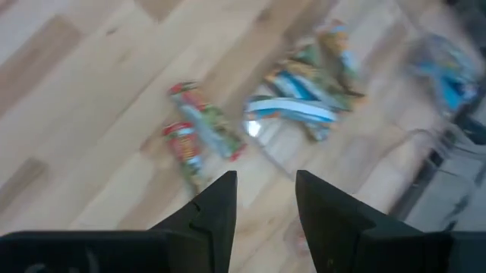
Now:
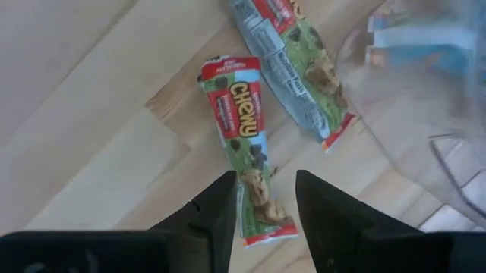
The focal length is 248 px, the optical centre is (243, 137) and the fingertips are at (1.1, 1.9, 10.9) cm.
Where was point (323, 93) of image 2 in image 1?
[223, 135]
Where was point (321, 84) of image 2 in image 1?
[221, 131]
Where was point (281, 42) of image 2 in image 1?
[199, 115]
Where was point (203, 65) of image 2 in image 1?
[165, 128]
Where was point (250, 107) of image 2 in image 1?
[189, 145]
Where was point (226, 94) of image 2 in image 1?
[177, 140]
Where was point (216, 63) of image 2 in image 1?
[170, 126]
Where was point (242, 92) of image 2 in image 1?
[184, 138]
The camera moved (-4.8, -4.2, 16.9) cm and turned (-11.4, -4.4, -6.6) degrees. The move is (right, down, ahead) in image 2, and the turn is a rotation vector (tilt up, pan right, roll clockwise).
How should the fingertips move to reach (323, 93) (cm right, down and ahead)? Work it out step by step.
Match in image 1: (223, 135)
Lens distortion: small
Without the rotation = (223, 135) rotated by (11.4, 4.4, 6.6) degrees = (245, 84)
Shift in x = 245 - 323 = -78 px
Pixels from centre = 245 - 243 = 2 px
Depth = (focal length * move right - pixels from centre * move ahead) / shift = (248 * (-4.8) - 2 * 16.9) / (-78) = (-1190.4 - 33.8) / (-78) = -1224.2 / (-78) = 15.7 cm
Right of the camera = (x - centre x) * depth / focal length = (323 - 243) * 15.7 / 248 = 5.1 cm
Down from the camera = (y - centre y) * depth / focal length = (93 - 137) * 15.7 / 248 = -2.8 cm
From the fingertips = (right, down, depth) - fingertips = (5.1, -2.8, 15.7) - (1.1, 1.9, 10.9) = (4.0, -4.7, 4.8) cm
Would closing now pinch that exact spot? no
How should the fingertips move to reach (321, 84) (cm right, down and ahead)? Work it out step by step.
Match in image 1: (221, 131)
Lens distortion: small
Without the rotation = (221, 131) rotated by (11.4, 4.4, 6.6) degrees = (244, 79)
Shift in x = 244 - 321 = -77 px
Pixels from centre = 244 - 243 = 1 px
Depth = (focal length * move right - pixels from centre * move ahead) / shift = (248 * (-4.8) - 1 * 16.9) / (-77) = (-1190.4 - 16.9) / (-77) = -1207.3 / (-77) = 15.7 cm
Right of the camera = (x - centre x) * depth / focal length = (321 - 243) * 15.7 / 248 = 4.9 cm
Down from the camera = (y - centre y) * depth / focal length = (84 - 137) * 15.7 / 248 = -3.4 cm
From the fingertips = (right, down, depth) - fingertips = (4.9, -3.4, 15.7) - (1.1, 1.9, 10.9) = (3.8, -5.3, 4.8) cm
Would closing now pinch that exact spot? no
